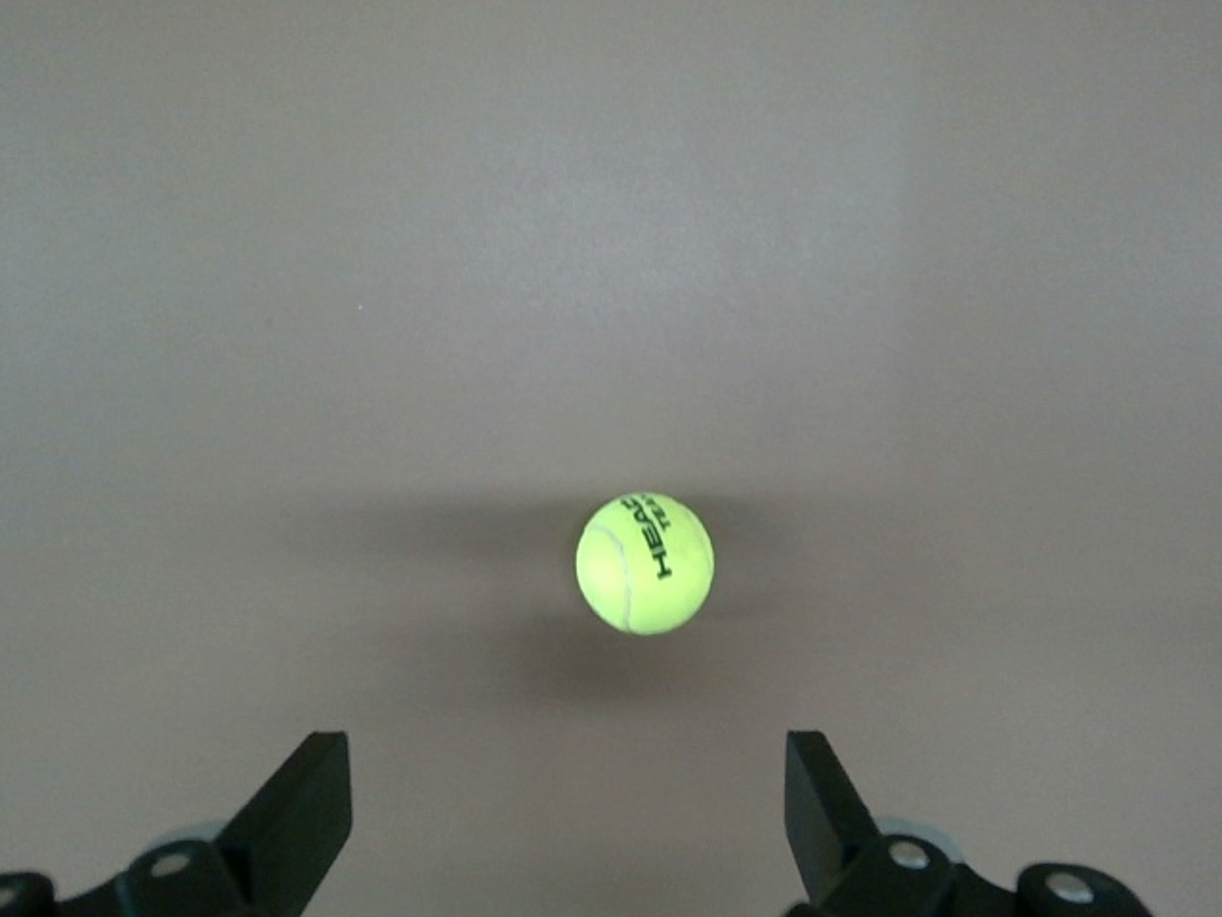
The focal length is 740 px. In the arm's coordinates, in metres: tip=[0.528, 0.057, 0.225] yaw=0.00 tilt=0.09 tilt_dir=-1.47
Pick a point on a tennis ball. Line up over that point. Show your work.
Tennis ball: at (642, 549)
Where the gripper would land: (591, 534)
Error right in the picture ≈ 0.023 m
Error up in the picture ≈ -0.003 m
Picture right, in the arm's axes = (cos(yaw), sin(yaw)) = (cos(0.00), sin(0.00)) = (1.000, 0.000)
Picture up, in the arm's axes = (-sin(yaw), cos(yaw)) = (0.000, 1.000)
Move = error right × picture right + error up × picture up = 0.023 × (1.000, 0.000) + (-0.003) × (0.000, 1.000) = (0.023, -0.003) m
Target = tip + move = (0.528, 0.057) + (0.023, -0.003) = (0.551, 0.054) m
Distance to move = √(0.023² + (-0.003)²) = 0.023 m
Lined up before the move (within 0.02 m)? 0.023 ≥ 0.02, so no
